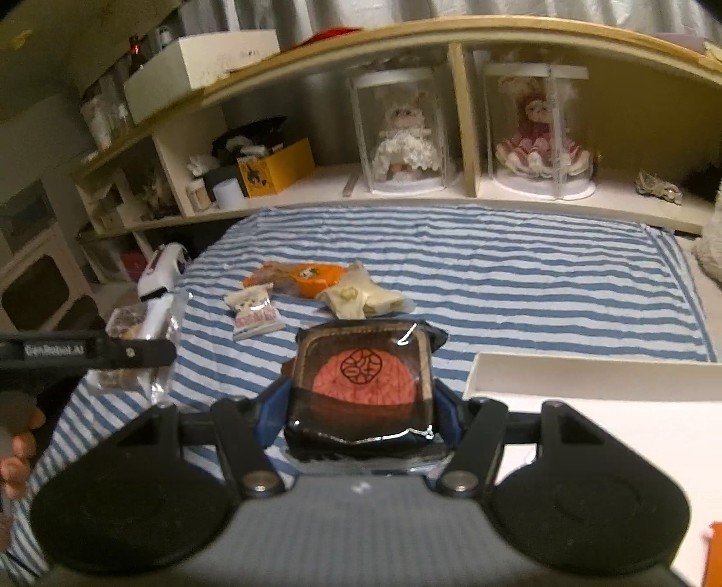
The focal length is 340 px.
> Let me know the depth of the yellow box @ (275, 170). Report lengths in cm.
~72.0 centimetres
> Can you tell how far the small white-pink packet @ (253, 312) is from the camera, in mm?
~383 millimetres
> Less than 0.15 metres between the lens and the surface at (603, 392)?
Nope
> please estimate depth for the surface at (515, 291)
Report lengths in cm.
~35.9 centimetres
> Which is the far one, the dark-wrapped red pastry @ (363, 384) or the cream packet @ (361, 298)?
The cream packet
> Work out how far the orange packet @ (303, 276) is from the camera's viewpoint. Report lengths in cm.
~41.6 centimetres
